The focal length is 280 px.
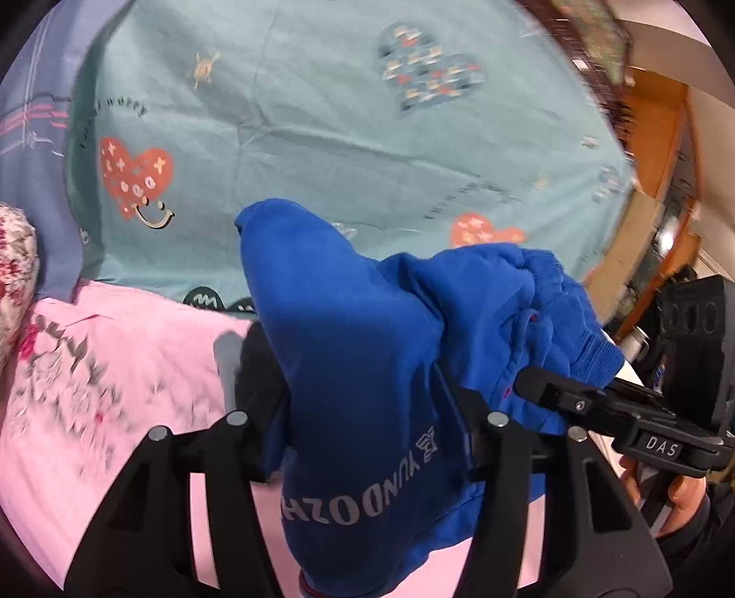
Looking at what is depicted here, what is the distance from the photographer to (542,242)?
54.8 centimetres

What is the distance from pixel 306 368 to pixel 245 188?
0.32 meters

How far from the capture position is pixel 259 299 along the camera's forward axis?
0.11 metres

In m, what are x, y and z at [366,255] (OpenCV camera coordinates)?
(-0.001, -0.059, 0.447)

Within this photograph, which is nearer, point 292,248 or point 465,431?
point 465,431

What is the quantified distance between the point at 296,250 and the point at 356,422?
0.247ft

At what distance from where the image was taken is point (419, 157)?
1.217ft

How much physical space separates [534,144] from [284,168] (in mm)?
433

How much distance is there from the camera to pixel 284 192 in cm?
35.1

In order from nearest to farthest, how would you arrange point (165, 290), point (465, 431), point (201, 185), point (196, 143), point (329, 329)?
point (465, 431)
point (329, 329)
point (196, 143)
point (201, 185)
point (165, 290)

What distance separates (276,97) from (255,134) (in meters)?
0.05

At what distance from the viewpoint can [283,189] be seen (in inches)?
13.75

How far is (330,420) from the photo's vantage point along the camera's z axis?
3.48 inches

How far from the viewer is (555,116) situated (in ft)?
1.21

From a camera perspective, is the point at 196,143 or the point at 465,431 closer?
the point at 465,431

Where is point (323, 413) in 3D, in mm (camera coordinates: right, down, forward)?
(-15, 41, 89)

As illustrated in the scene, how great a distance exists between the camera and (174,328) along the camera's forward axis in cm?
34.3
